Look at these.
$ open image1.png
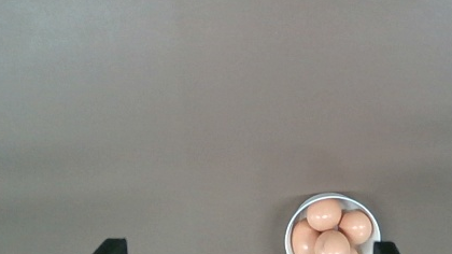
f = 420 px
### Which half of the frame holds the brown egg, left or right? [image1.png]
right

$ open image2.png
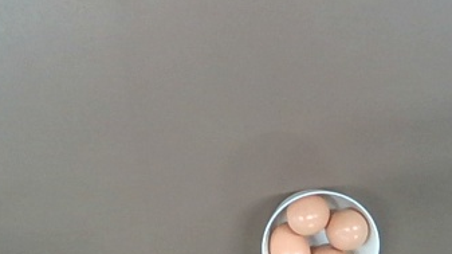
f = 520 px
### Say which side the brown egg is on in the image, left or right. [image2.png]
right

